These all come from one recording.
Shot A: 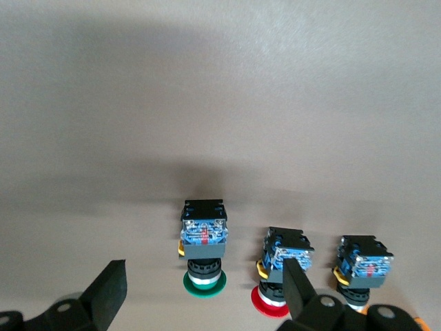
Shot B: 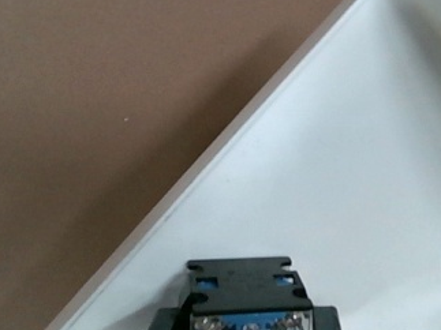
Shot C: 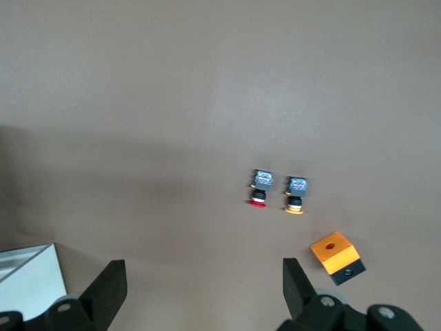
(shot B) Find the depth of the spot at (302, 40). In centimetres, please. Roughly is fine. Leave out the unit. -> 23
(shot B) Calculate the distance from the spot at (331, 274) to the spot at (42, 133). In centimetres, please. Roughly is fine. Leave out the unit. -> 13
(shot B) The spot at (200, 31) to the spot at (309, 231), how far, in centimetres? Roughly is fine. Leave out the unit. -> 10
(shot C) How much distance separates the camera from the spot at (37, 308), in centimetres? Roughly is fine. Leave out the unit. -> 51
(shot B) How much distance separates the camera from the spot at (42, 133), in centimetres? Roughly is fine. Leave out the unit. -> 23
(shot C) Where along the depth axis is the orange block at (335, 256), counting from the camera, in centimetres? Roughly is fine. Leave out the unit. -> 54
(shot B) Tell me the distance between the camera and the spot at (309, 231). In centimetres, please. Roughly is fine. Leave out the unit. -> 17
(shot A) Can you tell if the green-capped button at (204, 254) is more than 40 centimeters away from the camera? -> no
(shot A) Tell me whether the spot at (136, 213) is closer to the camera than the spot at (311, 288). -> no
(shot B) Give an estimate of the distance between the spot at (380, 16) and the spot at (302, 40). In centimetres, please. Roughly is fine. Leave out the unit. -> 9
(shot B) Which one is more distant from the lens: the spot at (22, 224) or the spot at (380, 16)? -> spot at (22, 224)
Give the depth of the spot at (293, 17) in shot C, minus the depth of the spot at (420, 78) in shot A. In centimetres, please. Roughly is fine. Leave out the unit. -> 34
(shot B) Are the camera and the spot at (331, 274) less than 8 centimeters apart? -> no
